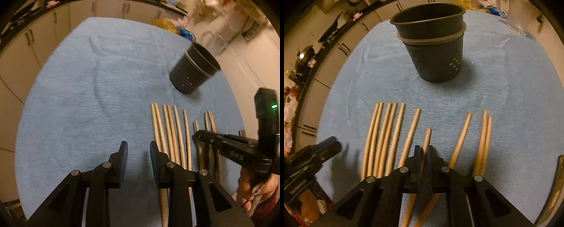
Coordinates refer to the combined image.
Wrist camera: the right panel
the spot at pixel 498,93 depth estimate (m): 0.115
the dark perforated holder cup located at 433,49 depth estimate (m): 0.078
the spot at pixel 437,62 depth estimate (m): 0.096
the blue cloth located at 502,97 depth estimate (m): 0.112
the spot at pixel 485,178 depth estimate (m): 0.095
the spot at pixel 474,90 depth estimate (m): 0.126
